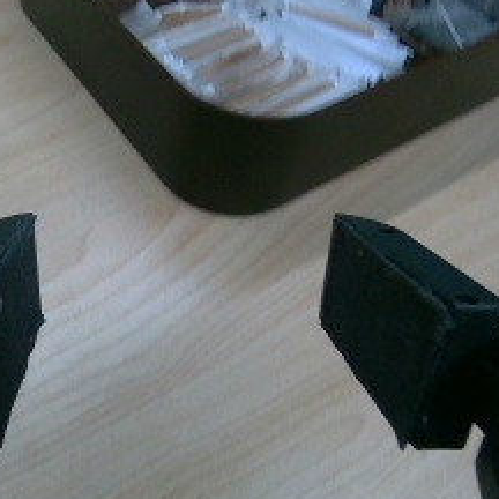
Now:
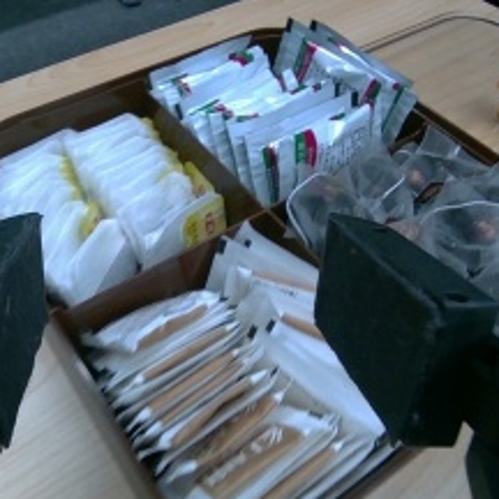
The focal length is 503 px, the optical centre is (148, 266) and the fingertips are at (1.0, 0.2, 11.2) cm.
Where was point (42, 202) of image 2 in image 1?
out of view
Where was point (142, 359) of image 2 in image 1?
[166, 32]
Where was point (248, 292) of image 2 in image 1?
out of view
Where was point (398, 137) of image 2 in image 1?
out of view
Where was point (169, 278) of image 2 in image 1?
out of view
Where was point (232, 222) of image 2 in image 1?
out of view
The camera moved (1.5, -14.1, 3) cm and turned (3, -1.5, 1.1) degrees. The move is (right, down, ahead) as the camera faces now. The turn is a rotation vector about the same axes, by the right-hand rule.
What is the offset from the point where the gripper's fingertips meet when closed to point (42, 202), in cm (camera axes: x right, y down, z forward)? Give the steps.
Same point in image 1: out of view, so can't triangulate
Depth by eye ≈ 28.0 cm
Right of the camera = (x - centre x) * depth / focal length = (42 - 148) * 28.0 / 503 = -5.9 cm
Down from the camera = (y - centre y) * depth / focal length = (202 - 266) * 28.0 / 503 = -3.6 cm
From the fingertips = (right, down, depth) - fingertips = (-5.9, -3.6, 28.0) - (1.0, 0.2, 11.2) = (-6.9, -3.8, 16.8) cm
Between the fingers? no
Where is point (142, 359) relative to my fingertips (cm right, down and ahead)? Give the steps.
Same point in image 1: (166, 32)
Lens distortion: small
With the camera's turn undone = (166, 32) rotated by (-3, 1.5, -1.1) degrees = (174, 63)
Disparity in y = 63 - 359 = -296 px
Pixels from centre = 63 - 266 = -203 px
Depth = (focal length * move down - pixels from centre * move ahead) / disparity = (503 * (-14.1) - (-203) * 3) / (-296) = (-7092.3 - (-609)) / (-296) = -6483.3 / (-296) = 21.9 cm
Right of the camera = (x - centre x) * depth / focal length = (142 - 148) * 21.9 / 503 = -0.3 cm
Down from the camera = (y - centre y) * depth / focal length = (359 - 266) * 21.9 / 503 = 4.0 cm
From the fingertips = (right, down, depth) - fingertips = (-0.3, 4.0, 21.9) - (1.0, 0.2, 11.2) = (-1.3, 3.8, 10.7) cm
Between the fingers? no
